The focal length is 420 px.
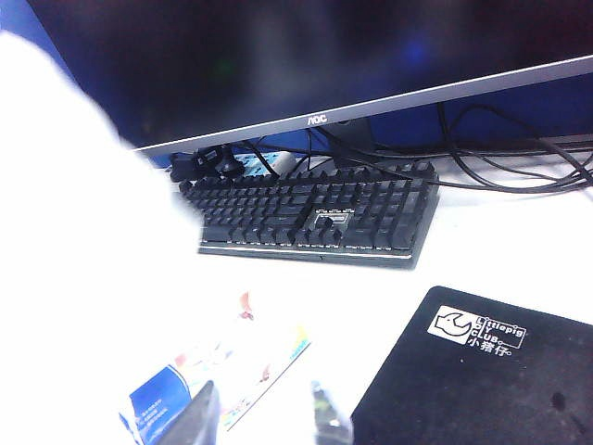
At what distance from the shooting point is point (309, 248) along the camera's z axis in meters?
0.485

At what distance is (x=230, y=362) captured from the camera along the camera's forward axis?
353 millimetres

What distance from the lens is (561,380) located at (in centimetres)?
30.6

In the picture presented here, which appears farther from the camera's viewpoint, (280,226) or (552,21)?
(280,226)

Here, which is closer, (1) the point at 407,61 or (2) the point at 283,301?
(1) the point at 407,61

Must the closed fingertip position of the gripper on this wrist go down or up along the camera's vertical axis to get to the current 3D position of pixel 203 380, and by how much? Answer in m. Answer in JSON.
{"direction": "down", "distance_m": 0.093}

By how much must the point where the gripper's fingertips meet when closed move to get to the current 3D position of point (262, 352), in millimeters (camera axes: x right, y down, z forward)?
(-25, 76, 267)

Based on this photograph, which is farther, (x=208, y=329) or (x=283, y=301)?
(x=283, y=301)

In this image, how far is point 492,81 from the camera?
0.404 metres

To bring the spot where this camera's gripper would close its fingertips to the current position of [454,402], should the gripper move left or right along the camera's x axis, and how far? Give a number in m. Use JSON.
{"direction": "right", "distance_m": 0.124}

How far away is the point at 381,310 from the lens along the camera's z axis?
415 millimetres

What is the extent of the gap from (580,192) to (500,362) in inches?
9.27

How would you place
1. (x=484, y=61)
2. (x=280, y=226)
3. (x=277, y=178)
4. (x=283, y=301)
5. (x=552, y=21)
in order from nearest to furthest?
(x=552, y=21)
(x=484, y=61)
(x=283, y=301)
(x=280, y=226)
(x=277, y=178)

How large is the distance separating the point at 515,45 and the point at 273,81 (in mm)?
241

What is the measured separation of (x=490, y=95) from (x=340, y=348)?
37.8cm

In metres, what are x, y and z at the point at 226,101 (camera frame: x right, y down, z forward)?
(-0.090, -0.143, 0.506)

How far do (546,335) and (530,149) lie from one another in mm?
287

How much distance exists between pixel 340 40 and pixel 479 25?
12.8 centimetres

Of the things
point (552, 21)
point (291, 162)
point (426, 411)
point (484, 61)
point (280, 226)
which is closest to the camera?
point (426, 411)

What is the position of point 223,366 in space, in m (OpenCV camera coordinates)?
(-0.065, 0.121, 0.351)

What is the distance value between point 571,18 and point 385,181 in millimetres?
230

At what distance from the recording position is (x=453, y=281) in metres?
0.414

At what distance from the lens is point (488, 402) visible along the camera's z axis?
310mm

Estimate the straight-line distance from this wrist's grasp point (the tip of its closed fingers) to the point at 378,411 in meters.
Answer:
0.272

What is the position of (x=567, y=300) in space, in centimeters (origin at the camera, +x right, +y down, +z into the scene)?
(22.4, 6.7, 35.7)

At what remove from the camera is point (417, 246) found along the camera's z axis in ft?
1.438

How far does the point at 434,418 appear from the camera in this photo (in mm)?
315
